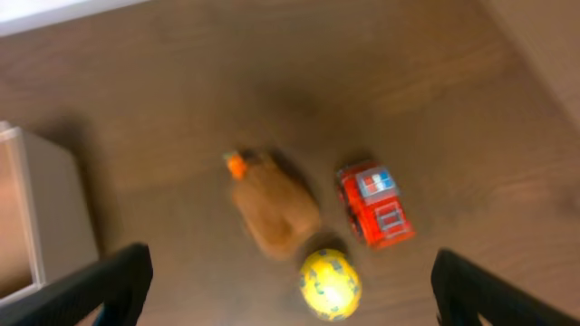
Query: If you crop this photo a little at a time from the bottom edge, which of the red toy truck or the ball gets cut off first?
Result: The ball.
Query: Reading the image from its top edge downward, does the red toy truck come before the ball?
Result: Yes.
